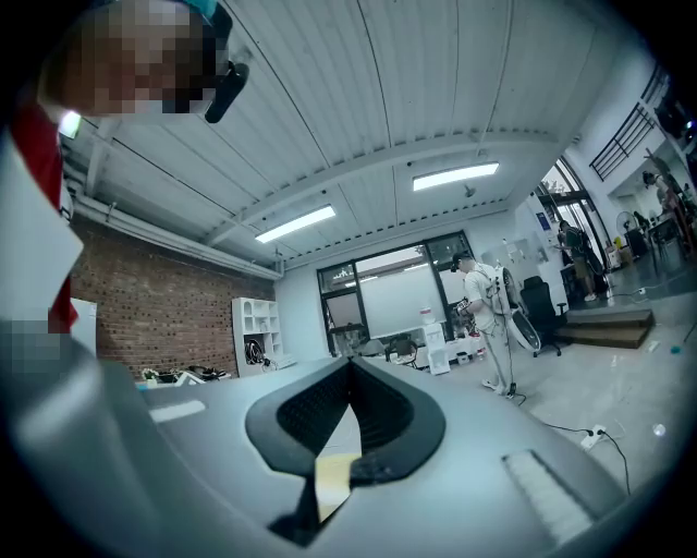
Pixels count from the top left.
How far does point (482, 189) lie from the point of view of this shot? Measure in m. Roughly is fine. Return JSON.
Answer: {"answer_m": 2.27}
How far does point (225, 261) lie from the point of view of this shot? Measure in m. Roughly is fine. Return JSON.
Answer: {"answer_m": 2.45}
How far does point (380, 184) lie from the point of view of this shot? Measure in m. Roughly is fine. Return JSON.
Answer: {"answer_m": 2.07}
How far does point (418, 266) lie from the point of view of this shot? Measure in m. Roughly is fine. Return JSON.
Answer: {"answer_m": 3.35}
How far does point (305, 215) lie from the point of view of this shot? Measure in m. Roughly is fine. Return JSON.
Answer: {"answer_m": 1.88}
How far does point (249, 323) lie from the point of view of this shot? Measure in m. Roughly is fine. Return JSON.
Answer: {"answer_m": 2.68}
